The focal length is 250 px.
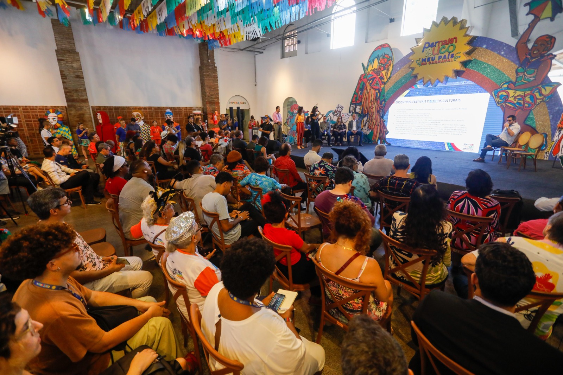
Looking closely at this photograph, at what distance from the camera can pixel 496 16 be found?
6.56 meters

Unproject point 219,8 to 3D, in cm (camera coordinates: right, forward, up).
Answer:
(-144, 576, 414)

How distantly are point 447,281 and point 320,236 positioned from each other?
4.78 ft

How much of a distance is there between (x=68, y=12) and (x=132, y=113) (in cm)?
384

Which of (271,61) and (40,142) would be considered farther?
(271,61)

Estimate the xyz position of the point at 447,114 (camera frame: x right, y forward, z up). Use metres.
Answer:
(5.16, 7.76, 2.28)

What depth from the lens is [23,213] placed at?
4.45 metres

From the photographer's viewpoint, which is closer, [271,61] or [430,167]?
[430,167]

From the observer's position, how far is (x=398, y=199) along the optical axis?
2.63m

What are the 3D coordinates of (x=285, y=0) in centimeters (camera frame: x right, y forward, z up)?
(8, 548, 411)

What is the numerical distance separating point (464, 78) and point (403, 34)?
99.5 inches

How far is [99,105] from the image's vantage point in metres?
9.73

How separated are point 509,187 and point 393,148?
14.7 feet

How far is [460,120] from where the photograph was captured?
756 cm

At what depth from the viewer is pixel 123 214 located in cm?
271

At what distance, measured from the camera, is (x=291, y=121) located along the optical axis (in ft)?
42.1

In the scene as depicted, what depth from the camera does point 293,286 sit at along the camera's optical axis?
6.21 ft

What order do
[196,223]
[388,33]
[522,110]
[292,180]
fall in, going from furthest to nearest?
[388,33], [522,110], [292,180], [196,223]

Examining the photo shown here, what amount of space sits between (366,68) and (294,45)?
449 centimetres

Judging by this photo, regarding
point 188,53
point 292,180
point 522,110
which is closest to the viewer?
point 292,180

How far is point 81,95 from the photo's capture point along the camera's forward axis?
9062 mm

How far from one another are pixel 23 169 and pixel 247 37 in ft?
21.1
